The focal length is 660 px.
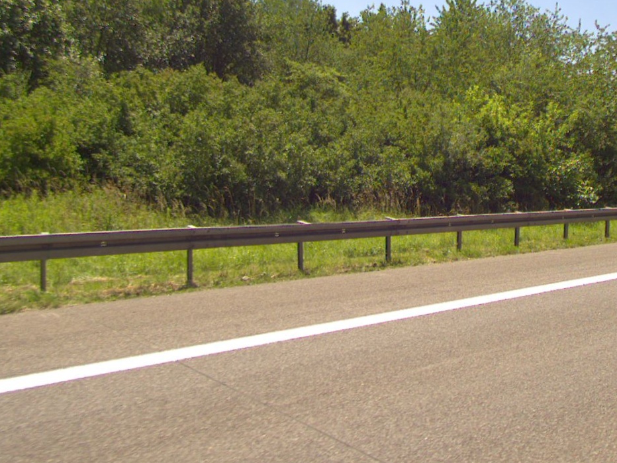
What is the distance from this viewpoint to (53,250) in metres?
8.40

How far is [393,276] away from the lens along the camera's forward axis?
32.1ft

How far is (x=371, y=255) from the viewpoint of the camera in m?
12.6

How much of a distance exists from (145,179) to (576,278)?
32.2 ft

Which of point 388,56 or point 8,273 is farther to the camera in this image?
point 388,56

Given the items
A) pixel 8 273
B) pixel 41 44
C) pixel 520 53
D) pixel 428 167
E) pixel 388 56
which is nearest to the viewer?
pixel 8 273

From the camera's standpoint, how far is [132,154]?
16.7 metres

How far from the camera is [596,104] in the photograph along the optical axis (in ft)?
89.0

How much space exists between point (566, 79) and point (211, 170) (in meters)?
18.1

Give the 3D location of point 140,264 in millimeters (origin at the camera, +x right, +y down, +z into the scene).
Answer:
(-2747, 511, 11196)

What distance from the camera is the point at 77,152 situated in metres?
17.6

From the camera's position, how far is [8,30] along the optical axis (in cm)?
2176

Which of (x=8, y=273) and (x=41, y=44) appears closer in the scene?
(x=8, y=273)

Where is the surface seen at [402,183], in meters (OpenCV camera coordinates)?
(2.78, -1.37, 19.10)

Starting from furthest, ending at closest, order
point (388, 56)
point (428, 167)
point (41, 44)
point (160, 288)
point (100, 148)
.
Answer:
point (388, 56), point (41, 44), point (428, 167), point (100, 148), point (160, 288)

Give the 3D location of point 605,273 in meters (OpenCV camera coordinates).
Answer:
(4.77, 0.66, 10.26)

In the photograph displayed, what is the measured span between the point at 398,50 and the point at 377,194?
12.2m

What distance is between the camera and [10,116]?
17.0 metres

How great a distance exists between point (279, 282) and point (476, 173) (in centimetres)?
1321

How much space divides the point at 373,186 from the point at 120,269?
9.24 meters

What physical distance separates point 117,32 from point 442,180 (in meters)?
14.1

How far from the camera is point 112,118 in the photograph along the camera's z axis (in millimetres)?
18458
